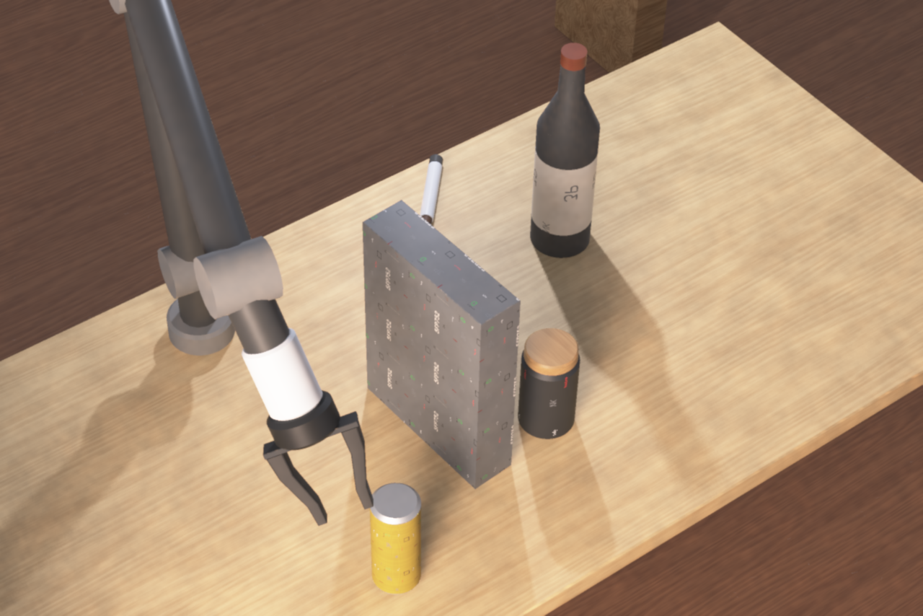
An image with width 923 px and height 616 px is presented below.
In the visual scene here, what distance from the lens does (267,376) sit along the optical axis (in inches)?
70.55

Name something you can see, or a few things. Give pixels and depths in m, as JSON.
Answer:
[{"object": "box", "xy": [440, 342], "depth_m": 2.023}, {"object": "marker", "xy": [431, 187], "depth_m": 2.438}]

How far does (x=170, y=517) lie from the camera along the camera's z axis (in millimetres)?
2100

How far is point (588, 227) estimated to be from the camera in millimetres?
2368

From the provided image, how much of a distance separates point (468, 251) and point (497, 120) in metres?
1.139

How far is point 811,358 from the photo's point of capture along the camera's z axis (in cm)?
227.5

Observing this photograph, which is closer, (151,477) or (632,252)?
(151,477)

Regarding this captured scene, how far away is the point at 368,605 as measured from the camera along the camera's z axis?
2.025 meters

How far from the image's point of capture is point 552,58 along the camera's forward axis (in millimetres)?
3614

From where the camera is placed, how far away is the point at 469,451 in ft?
6.874

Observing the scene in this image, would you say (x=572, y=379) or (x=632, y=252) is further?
(x=632, y=252)

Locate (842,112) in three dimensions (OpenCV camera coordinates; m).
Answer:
(0.705, -0.362, 3.523)

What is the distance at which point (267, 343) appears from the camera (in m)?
1.782

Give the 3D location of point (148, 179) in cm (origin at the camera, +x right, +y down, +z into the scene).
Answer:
(-55.5, -22.8, 337.1)

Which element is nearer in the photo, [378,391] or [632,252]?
[378,391]

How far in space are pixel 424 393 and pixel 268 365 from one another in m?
0.360

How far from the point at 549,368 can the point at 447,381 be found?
118 millimetres

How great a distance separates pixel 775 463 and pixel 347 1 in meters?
1.829
